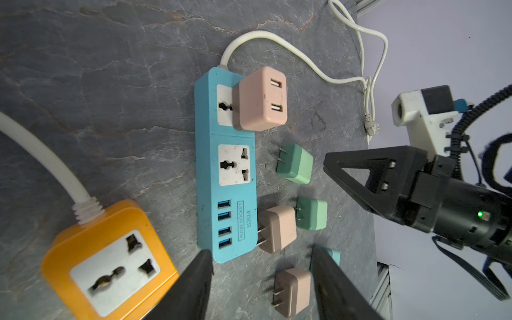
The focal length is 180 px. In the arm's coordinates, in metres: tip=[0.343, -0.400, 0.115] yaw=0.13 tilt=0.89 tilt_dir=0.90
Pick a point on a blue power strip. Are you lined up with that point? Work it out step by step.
Blue power strip: pixel (226, 203)
Spot straight below the gripper: (187, 225)
Gap right in the image ≈ 0.024 m
Gap up in the image ≈ 0.019 m
Image right, in the arm's axes = (cos(yaw), sin(yaw)) = (cos(0.13), sin(0.13)) = (0.992, 0.130)
Image up, in the arm's axes = (-sin(yaw), cos(yaw)) = (-0.130, 0.992)
Move = gap right × image right + gap up × image up = 0.024 × (0.992, 0.130) + 0.019 × (-0.130, 0.992) = (0.021, 0.022) m
New position = tip + move = (0.343, -0.400) + (0.021, 0.022) = (0.364, -0.378) m
Distance to move = √(0.021² + 0.022²) = 0.030 m
Lined up (within 0.02 m)? 0.030 ≥ 0.02, so no
